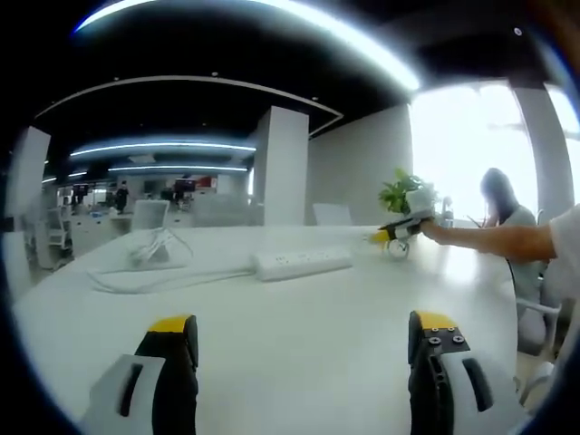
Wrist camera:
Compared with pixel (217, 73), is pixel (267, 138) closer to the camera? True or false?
False
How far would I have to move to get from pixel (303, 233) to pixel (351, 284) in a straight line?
Just about 0.43 m.
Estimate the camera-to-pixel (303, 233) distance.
Close to 0.73 m.
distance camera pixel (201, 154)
I'd say 3.86 m.
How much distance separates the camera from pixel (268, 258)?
Looks like 0.32 m.
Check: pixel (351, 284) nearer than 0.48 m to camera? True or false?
True
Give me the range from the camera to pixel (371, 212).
Depth: 2.52 m.
